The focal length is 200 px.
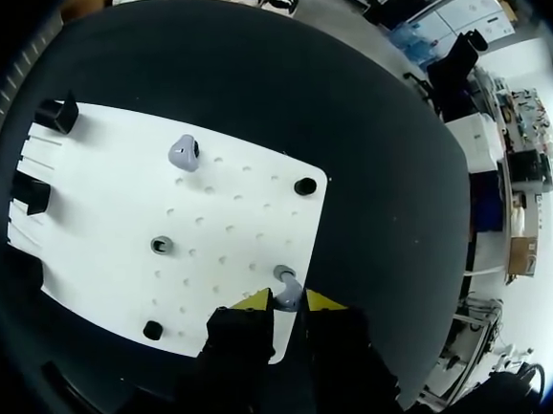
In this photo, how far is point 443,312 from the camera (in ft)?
0.737

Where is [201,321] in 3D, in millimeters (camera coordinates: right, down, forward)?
(-52, 76, 113)

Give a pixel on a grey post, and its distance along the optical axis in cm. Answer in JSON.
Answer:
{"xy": [159, 246], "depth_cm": 10.5}

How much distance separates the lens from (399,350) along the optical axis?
183 millimetres

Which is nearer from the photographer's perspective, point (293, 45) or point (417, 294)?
point (293, 45)

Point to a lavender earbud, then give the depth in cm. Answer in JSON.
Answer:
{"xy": [287, 289], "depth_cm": 8.9}

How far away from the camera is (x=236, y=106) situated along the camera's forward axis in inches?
5.47

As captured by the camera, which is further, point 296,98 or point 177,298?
point 296,98

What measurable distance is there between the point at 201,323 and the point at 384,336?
0.643ft

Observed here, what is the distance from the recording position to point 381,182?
0.179 meters

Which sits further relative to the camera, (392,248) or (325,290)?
(392,248)

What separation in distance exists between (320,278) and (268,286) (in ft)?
0.148

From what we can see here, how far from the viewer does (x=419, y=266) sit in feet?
0.641

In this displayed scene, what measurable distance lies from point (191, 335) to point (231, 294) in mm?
43

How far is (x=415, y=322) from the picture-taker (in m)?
0.194

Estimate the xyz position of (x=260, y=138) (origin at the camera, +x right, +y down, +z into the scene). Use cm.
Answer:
(-1.2, -5.1, 14.3)

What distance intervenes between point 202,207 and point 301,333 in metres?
0.124

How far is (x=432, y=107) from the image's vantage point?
156.8cm

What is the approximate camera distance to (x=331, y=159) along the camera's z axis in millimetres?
161

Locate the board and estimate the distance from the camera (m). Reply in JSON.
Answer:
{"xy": [226, 214], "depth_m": 0.125}
